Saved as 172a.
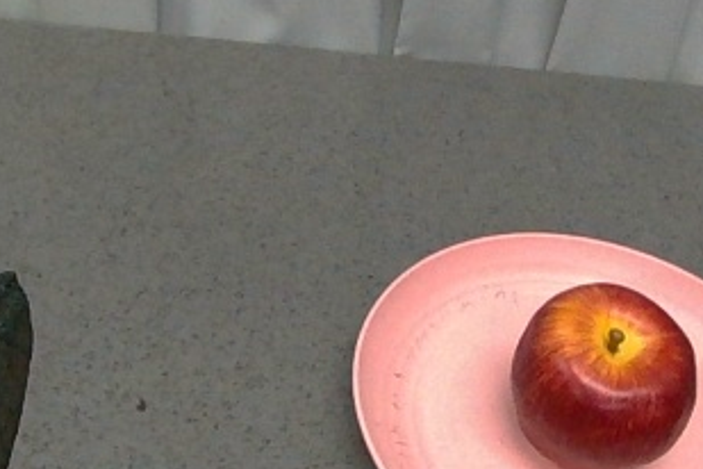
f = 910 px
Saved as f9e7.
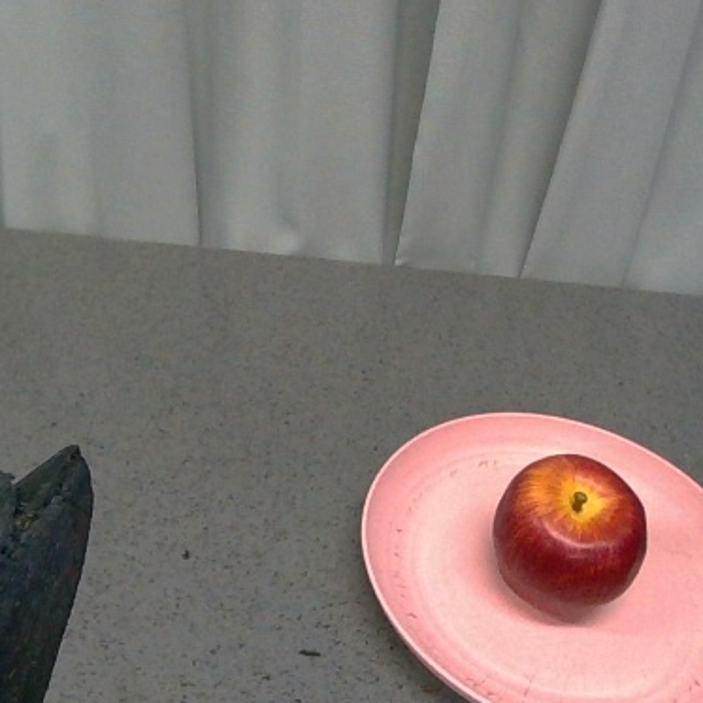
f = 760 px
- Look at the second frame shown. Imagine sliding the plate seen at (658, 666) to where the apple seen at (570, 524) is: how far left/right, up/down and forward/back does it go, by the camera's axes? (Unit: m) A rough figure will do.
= left: 0.05, then up: 0.08, then back: 0.01
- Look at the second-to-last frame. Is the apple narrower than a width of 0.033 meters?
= no
